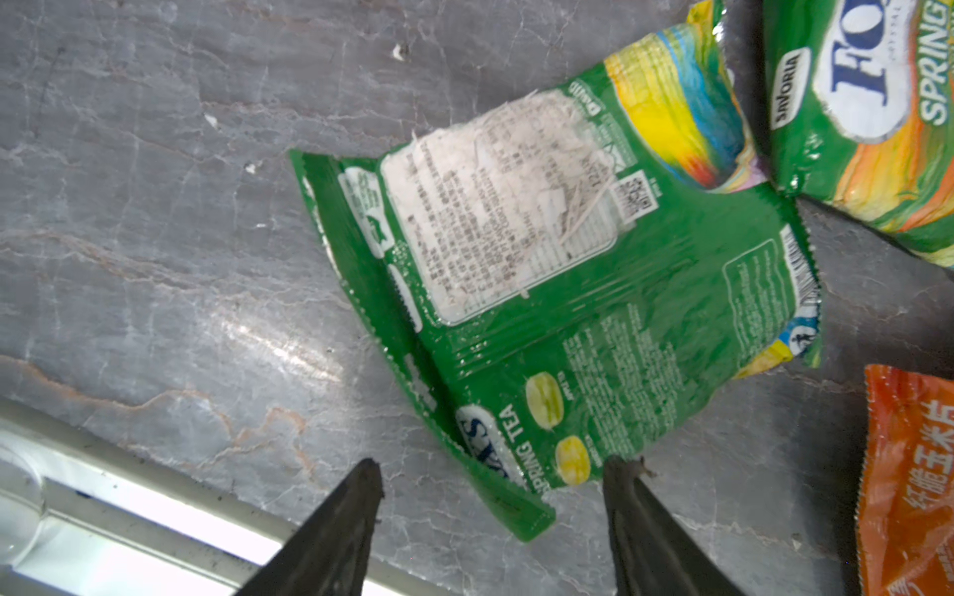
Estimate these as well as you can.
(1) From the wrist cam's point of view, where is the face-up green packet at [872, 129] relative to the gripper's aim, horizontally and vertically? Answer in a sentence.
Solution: 128 mm right and 81 mm up should do it.
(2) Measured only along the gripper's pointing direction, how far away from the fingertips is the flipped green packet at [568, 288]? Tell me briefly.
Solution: Estimated 31 mm.
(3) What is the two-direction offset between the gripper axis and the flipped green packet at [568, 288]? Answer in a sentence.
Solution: Correction is 26 mm right and 40 mm up.
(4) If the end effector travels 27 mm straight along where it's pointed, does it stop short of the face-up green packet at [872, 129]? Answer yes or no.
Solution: Yes.
